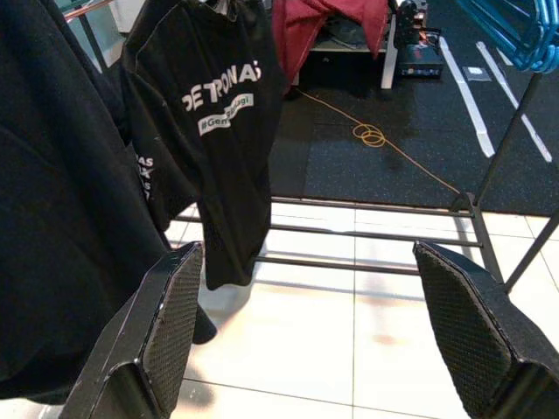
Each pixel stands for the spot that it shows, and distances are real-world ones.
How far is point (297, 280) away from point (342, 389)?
0.311 metres

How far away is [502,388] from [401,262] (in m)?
1.058

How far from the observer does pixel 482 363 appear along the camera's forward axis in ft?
0.251

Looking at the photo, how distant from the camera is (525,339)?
0.071 meters

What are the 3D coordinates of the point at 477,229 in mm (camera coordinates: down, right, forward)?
(54, 535, 959)

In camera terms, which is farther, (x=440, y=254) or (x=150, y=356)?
(x=440, y=254)

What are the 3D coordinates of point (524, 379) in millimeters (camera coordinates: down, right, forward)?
(32, 46, 68)

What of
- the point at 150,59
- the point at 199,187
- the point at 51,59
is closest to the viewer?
the point at 51,59

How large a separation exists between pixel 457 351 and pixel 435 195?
1.274m

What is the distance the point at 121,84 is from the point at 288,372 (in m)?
0.742

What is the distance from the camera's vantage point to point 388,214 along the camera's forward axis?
120.3cm

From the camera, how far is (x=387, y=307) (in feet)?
3.199

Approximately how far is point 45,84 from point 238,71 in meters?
0.325

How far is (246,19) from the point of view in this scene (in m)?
0.564

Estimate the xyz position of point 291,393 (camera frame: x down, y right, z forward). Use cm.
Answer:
(43.1, 2.9, 84.1)

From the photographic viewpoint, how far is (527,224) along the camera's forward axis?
114.3cm

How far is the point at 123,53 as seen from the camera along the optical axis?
41.2 centimetres

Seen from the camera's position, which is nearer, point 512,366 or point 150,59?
point 512,366

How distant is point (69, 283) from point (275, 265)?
0.714 m

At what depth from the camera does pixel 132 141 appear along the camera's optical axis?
43.7cm

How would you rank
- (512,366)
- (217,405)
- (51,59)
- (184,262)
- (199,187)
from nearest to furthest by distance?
(512,366) → (184,262) → (51,59) → (199,187) → (217,405)

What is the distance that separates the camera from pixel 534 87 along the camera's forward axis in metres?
0.752

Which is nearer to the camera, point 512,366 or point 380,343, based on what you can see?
point 512,366
